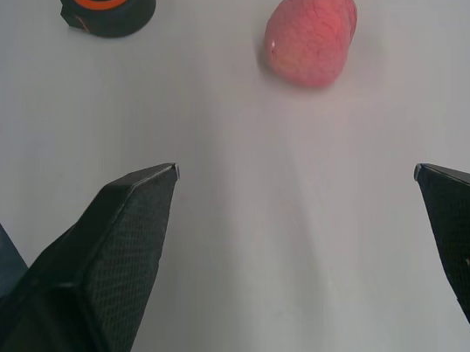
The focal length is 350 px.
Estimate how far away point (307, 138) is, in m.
0.23
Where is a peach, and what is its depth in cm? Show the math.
Pixel: (310, 35)
Endpoints: (268, 21), (349, 46)
Size in the image = sqrt((349 - 268)**2 + (46 - 21)**2) = 85 px
Real size ~ 5.3 cm
Depth = focal length * real size / size in the image = 350 * 5.3 / 85 = 21.8 cm
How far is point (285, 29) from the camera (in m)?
0.21
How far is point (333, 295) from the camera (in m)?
0.19
